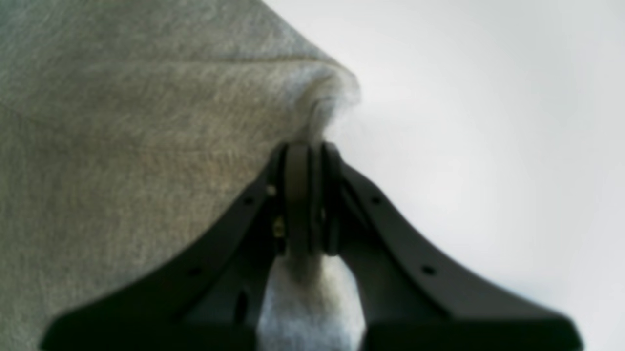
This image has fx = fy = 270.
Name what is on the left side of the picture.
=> A piece of grey fabric
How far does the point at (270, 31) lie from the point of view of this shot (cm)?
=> 11.8 centimeters
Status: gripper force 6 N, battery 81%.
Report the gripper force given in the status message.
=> The gripper force is 6 N.
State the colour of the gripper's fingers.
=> The gripper's fingers are black.
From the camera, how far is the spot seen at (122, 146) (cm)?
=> 11.4 centimeters
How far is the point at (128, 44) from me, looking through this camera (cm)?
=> 11.9 centimeters
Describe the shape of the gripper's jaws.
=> They are wide at the bottom and taper towards narrow tips in the middle.
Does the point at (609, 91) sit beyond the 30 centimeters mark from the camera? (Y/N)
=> N
